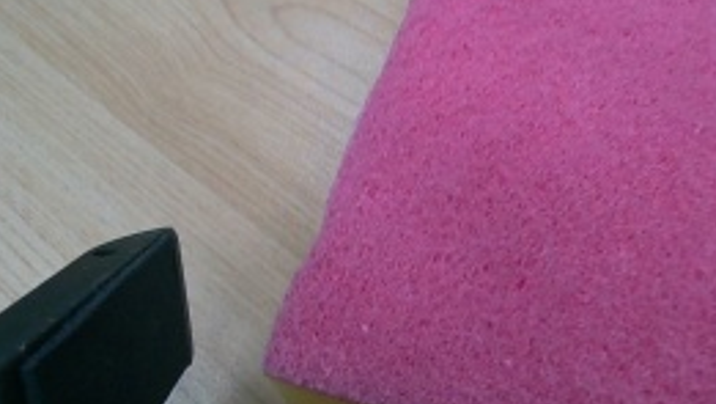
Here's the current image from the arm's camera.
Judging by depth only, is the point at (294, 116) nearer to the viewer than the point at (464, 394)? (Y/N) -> N
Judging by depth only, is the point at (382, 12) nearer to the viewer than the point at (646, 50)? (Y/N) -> N
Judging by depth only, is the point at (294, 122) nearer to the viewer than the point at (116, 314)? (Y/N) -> N
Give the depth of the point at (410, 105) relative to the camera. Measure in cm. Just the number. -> 10
